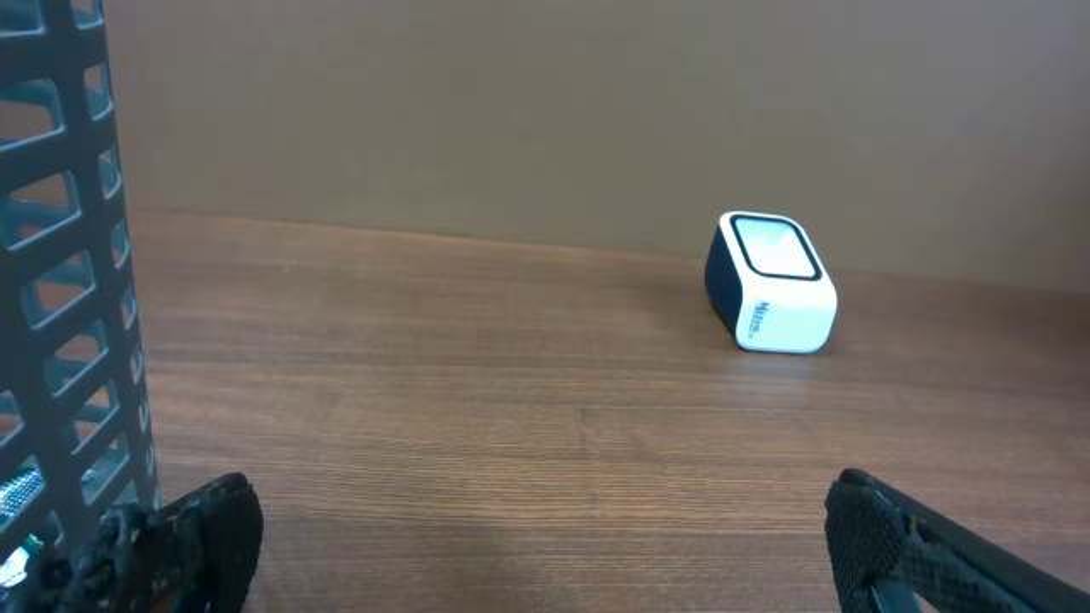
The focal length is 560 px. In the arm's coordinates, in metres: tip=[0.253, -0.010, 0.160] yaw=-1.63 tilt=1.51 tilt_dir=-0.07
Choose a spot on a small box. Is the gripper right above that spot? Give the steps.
Small box: at (767, 278)
Spot straight below the gripper: below the image
Gap right in the image ≈ 0.203 m
Gap up in the image ≈ 0.353 m
Image right, in the arm's axes = (cos(yaw), sin(yaw)) = (cos(-1.63), sin(-1.63)) = (-0.059, -0.998)
Image up, in the arm's axes = (-sin(yaw), cos(yaw)) = (0.998, -0.059)
Move = gap right · image right + gap up · image up = 0.203 · (-0.059, -0.998) + 0.353 · (0.998, -0.059) = (0.340, -0.223) m
Target = tip + move = (0.253, -0.010) + (0.340, -0.223) = (0.593, -0.233) m
Distance to move = √(0.340² + (-0.223)²) = 0.407 m
Lined up (within 0.02 m)? 0.407 ≥ 0.02, so no
